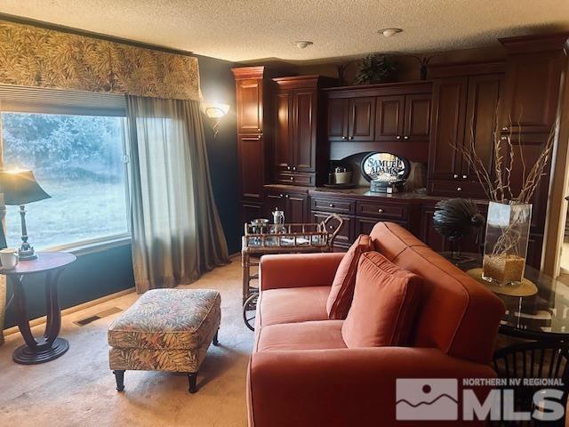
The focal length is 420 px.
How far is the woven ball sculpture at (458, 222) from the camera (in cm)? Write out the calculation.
Edges: (432, 219), (484, 219)
Real span ≈ 30.3 cm
Span in pixels = 484 − 432 = 52 px
Distance from the camera = focal length × real span ÷ span in pixels = 420 × 30.3 ÷ 52 = 244.7 cm
